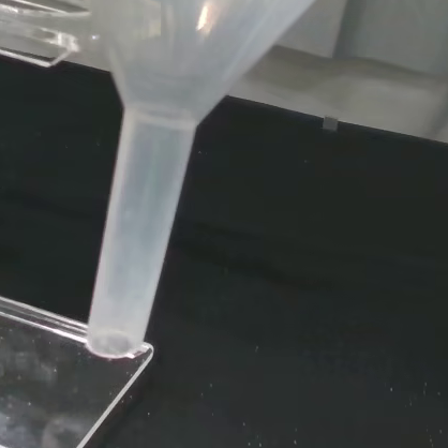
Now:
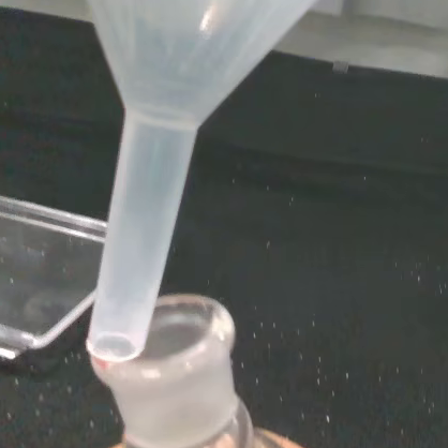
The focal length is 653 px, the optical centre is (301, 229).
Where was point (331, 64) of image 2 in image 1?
[321, 121]
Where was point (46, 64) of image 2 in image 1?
[50, 125]
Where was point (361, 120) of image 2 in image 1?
[348, 195]
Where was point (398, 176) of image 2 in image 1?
[379, 266]
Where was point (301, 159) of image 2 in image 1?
[291, 245]
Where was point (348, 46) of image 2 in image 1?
[338, 84]
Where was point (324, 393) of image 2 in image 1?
out of view
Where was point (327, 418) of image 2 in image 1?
out of view
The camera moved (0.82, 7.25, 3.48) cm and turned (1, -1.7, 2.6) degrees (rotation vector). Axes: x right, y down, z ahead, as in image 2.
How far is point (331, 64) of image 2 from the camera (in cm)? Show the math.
In image 1: (321, 121)
Lens distortion: small
Without the rotation = (321, 121) rotated by (-1, 1.7, -2.6) degrees = (336, 131)
Disparity in y = 131 - 64 = 67 px
Pixels from centre = 131 - 229 = -98 px
Depth = (focal length × move down - pixels from centre × move ahead) / disparity = (653 × 7.25 - (-98) × 3.48) / 67 = (4734.25 - (-341.04)) / 67 = 5075.29 / 67 = 75.8 cm
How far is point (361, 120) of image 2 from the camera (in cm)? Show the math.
In image 1: (348, 195)
Lens distortion: small
Without the rotation = (348, 195) rotated by (-1, 1.7, -2.6) degrees = (366, 204)
Disparity in y = 204 - 120 = 84 px
Pixels from centre = 204 - 229 = -25 px
Depth = (focal length × move down - pixels from centre × move ahead) / disparity = (653 × 7.25 - (-25) × 3.48) / 84 = (4734.25 - (-87)) / 84 = 4821.25 / 84 = 57.4 cm
